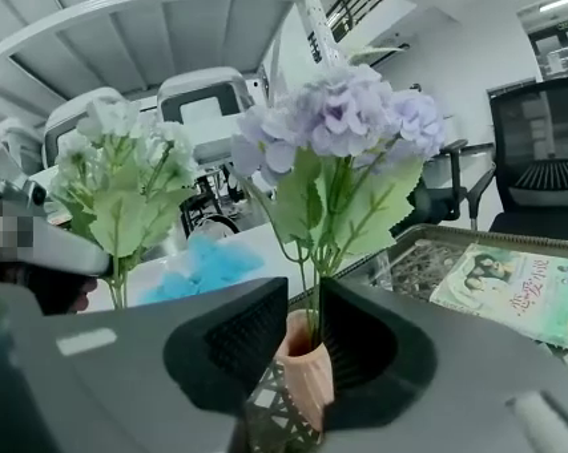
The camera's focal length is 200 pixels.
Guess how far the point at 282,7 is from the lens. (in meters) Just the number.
0.44
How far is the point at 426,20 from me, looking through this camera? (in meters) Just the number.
1.77
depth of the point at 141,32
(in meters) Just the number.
0.40
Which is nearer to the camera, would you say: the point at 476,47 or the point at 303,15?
point at 303,15
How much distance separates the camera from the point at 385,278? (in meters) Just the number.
0.37
